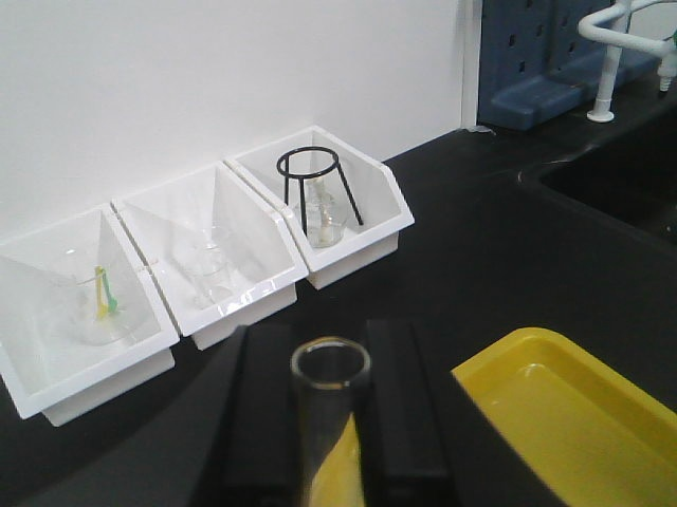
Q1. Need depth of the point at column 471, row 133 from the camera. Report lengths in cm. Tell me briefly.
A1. The camera is 94.8 cm from the point at column 471, row 133.

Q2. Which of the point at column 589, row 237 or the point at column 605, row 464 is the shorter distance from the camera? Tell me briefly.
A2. It looks like the point at column 605, row 464 is nearer.

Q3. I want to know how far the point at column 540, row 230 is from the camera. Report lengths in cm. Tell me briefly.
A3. It's 70.3 cm away.

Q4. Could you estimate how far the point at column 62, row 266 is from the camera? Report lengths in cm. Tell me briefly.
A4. The depth is 66.3 cm.

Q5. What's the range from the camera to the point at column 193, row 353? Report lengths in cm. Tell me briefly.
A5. Roughly 59.6 cm.

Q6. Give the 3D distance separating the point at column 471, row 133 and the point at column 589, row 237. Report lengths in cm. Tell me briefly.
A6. Looks like 33.5 cm.

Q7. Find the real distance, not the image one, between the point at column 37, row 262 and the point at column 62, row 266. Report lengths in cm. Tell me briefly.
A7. Just about 2.9 cm.

